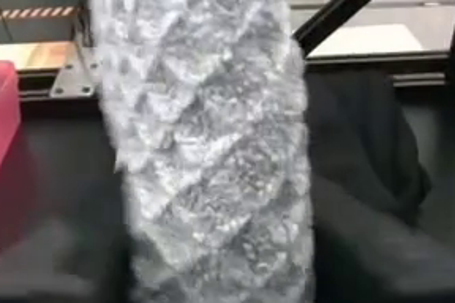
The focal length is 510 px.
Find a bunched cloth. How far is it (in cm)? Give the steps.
Location: (209, 284)
Edge pixels: (100, 89), (304, 68)
Size in the image = √((304 − 100)² + (89 − 68)²) = 205 px
Real size ≈ 3.0 cm
Depth = focal length × real size / size in the image = 510 × 3.0 / 205 = 7.5 cm
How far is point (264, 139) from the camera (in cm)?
6.7
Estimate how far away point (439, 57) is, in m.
0.565
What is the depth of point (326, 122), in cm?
43.3
